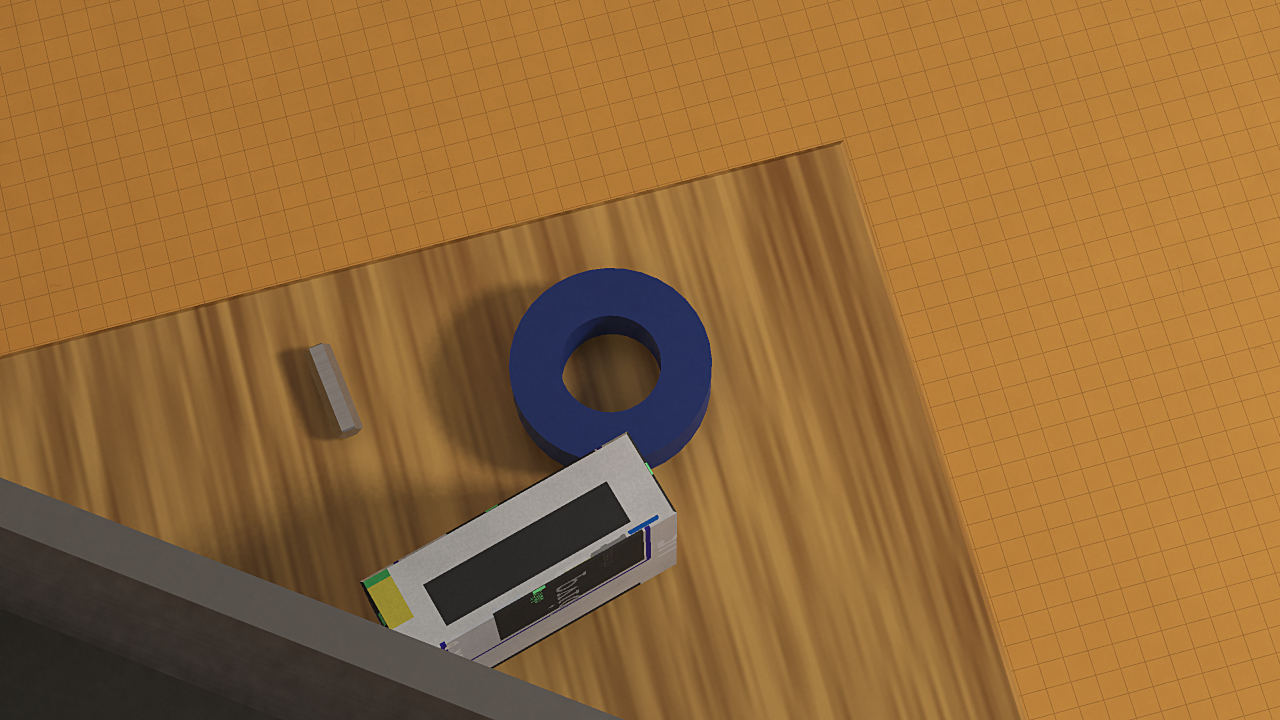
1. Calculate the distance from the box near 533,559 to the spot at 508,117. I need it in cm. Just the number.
82.0
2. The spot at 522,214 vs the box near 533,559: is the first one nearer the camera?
Nope.
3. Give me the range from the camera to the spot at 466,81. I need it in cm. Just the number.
160.1
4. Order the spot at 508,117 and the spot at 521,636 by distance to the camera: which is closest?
spot at 521,636
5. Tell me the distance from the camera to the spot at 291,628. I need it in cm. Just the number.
68.8
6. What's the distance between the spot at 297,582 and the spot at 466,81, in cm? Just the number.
77.1
